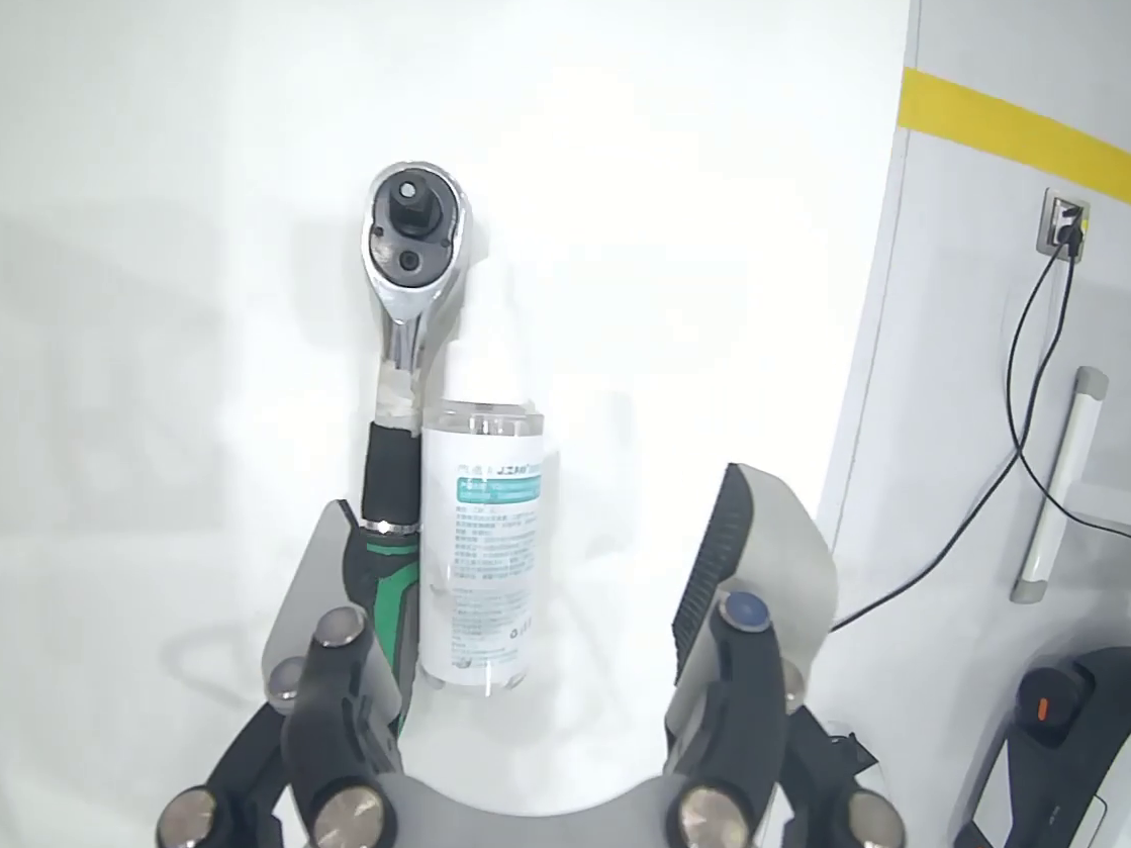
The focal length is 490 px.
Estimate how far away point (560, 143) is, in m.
0.16
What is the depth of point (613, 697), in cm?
21.0
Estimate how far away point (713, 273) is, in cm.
17.7
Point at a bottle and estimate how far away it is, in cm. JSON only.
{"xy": [481, 439], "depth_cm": 15.1}
